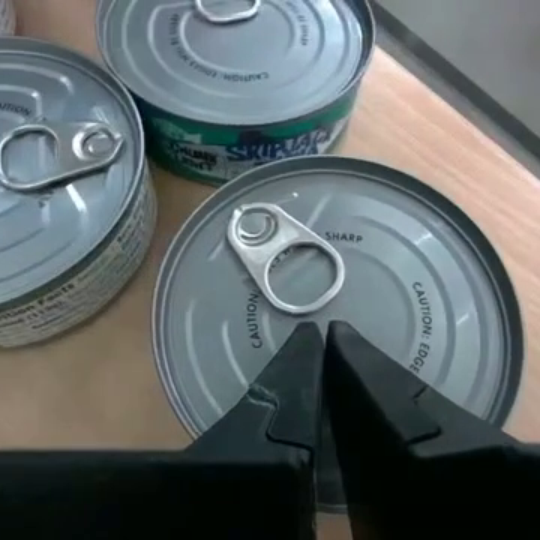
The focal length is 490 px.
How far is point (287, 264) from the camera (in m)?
0.120
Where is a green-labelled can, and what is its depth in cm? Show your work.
Location: (236, 75)
Edges: (132, 93), (356, 93)
Apparent size = 356 - 132 = 224 px
True size: about 6.3 cm
Distance = focal length * true size / apparent size = 490 * 6.3 / 224 = 13.8 cm
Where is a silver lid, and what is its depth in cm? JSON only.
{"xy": [375, 273], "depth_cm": 12.1}
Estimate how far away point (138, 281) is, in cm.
14.6
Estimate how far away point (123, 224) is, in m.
0.123
